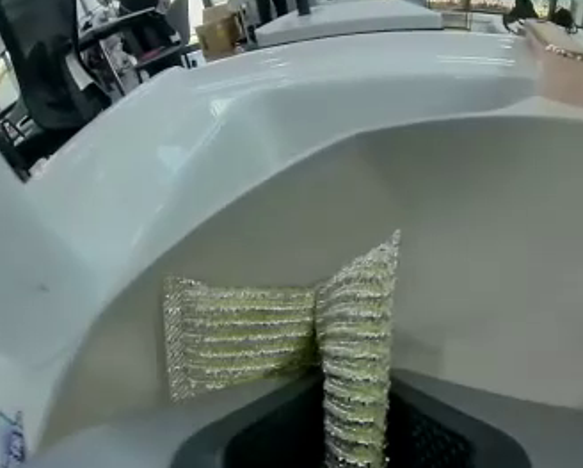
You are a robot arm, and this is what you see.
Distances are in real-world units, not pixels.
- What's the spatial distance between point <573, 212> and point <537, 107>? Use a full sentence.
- The distance of point <573, 212> from point <537, 107> is about 2.0 inches.
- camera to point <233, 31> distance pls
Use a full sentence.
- The depth at point <233, 31> is 133.2 inches.
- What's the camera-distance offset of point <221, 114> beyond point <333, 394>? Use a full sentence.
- In this image, point <221, 114> is behind point <333, 394> by roughly 4.3 inches.
